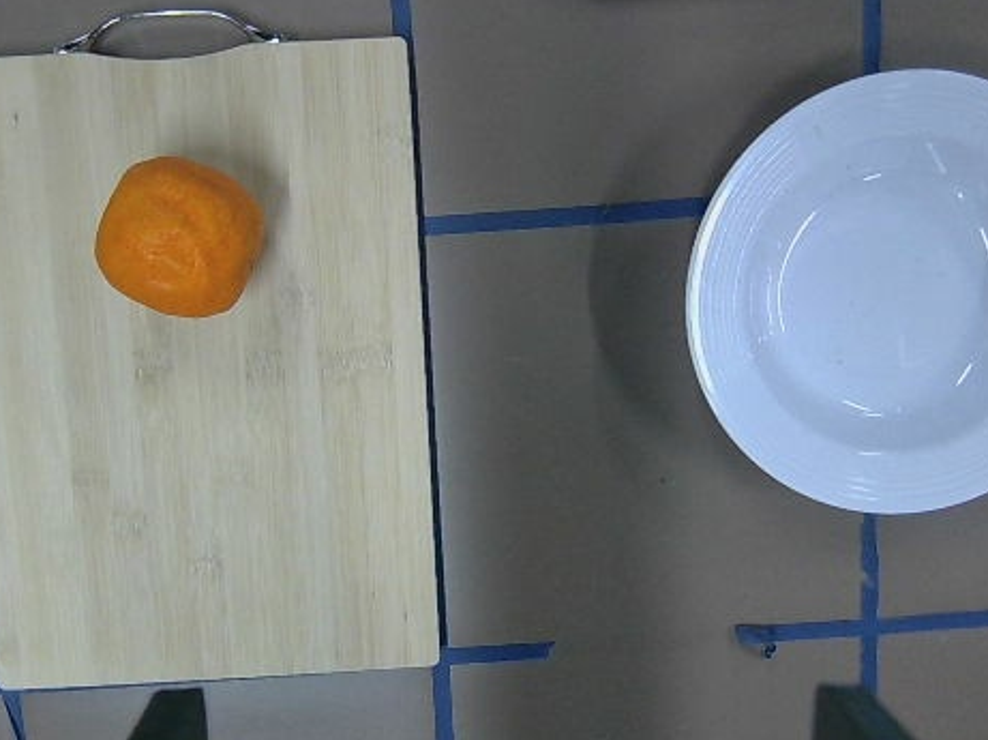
[request] Someone facing the camera is told to glance toward the orange located at (183, 228). With 12 o'clock straight ahead, should they glance nearer 3 o'clock or 9 o'clock?
[reply] 3 o'clock.
[request] Pushing it away from the image centre, which direction does the orange located at (183, 228) go: right or left?
[reply] Left.
